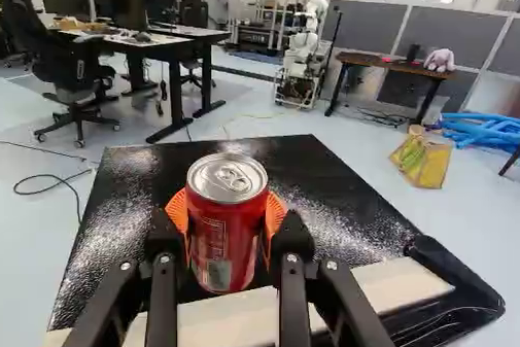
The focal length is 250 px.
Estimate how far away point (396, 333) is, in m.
0.242
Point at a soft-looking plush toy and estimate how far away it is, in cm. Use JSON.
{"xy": [440, 60], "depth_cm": 226.9}
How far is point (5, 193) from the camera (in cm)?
146.1
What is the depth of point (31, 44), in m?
1.592
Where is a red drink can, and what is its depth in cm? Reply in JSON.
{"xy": [228, 183], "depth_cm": 16.3}
